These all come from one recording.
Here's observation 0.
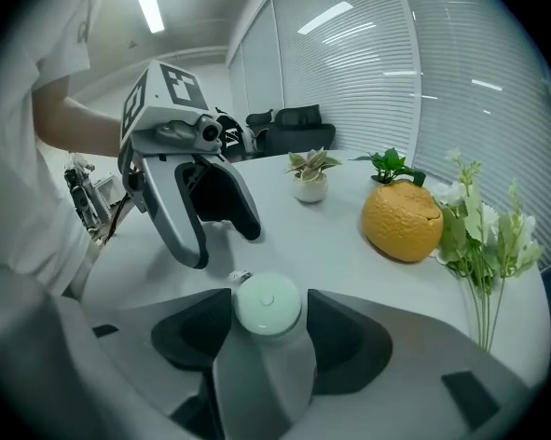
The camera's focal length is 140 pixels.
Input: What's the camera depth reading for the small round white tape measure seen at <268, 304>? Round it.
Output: 9 centimetres
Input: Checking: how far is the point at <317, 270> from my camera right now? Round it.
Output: 13 centimetres
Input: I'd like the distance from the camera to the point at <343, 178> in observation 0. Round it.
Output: 35 centimetres
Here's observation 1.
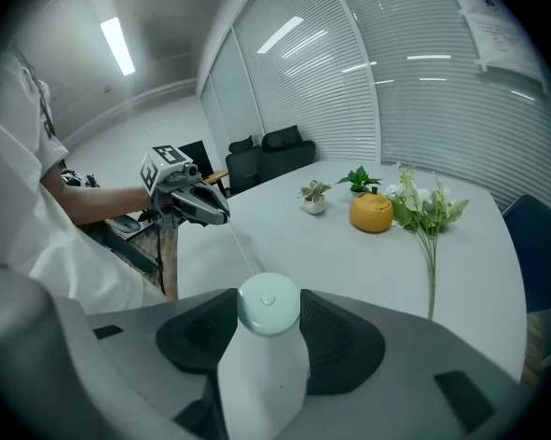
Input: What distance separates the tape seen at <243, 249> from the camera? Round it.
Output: 34 centimetres
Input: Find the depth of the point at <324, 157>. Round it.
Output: 99 centimetres
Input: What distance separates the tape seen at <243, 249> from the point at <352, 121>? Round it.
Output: 91 centimetres
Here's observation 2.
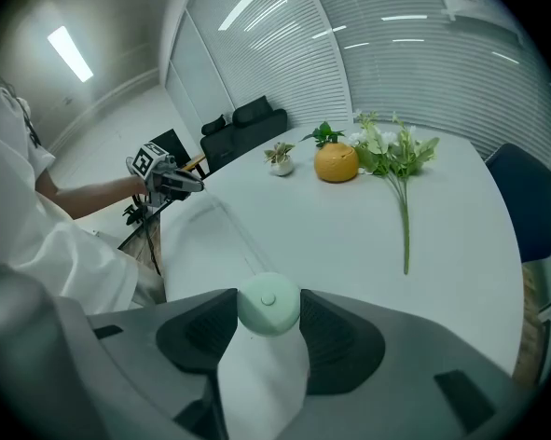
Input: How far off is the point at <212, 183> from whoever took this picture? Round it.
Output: 57 centimetres
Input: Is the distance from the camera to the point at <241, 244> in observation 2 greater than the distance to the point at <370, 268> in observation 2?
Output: yes
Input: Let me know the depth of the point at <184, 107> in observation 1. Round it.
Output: 234 centimetres
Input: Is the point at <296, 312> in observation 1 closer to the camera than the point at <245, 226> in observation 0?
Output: yes
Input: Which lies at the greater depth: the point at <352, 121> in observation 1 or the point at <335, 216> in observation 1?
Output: the point at <352, 121> in observation 1
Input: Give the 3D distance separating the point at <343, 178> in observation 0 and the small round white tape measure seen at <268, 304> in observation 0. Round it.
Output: 36 centimetres
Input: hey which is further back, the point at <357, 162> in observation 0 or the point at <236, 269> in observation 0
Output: the point at <357, 162> in observation 0
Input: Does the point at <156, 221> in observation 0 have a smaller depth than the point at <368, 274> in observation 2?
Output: yes
